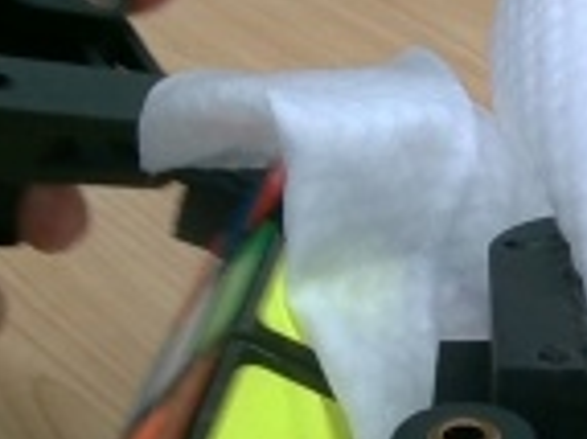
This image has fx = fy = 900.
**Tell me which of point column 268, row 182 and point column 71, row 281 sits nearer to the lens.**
point column 268, row 182

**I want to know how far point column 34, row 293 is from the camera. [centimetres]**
31.6 cm

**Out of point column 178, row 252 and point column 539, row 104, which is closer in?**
point column 539, row 104

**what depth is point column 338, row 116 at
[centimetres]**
11.4 cm

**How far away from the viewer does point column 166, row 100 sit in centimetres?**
14.1 cm

